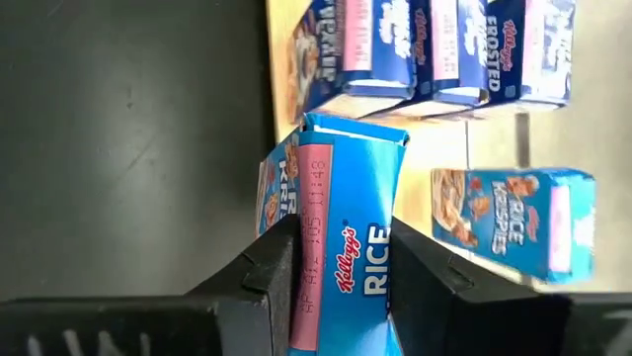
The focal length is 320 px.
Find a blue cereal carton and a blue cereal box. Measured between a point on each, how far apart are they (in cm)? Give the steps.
Blue cereal carton: at (529, 24), depth ≈ 20.0 cm
Blue cereal box: at (514, 214), depth ≈ 23.6 cm
Gap in the image plane ≈ 12.4 cm
Depth gap = 23.6 − 20.0 = 3.6 cm
Total distance = √(gap in the image plane² + depth gap²) = √(12.4² + 3.6²) = 12.9 cm
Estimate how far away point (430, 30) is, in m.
0.18
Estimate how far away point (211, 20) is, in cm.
29.9
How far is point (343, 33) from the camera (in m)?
0.17
